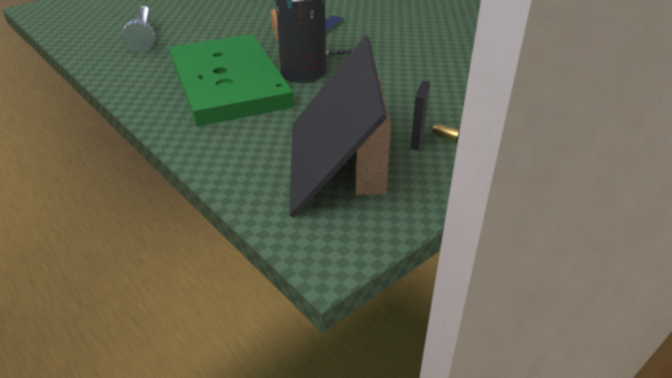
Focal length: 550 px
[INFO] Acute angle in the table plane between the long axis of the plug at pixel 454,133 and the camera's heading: 57 degrees
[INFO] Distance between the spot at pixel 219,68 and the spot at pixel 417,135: 31 centimeters
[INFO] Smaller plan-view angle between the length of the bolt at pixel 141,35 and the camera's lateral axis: 80 degrees
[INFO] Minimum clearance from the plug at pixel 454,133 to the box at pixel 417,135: 1 centimeter
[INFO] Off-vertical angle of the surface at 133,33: 0 degrees
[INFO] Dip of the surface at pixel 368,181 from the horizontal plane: 90 degrees
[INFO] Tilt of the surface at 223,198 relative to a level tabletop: 0 degrees
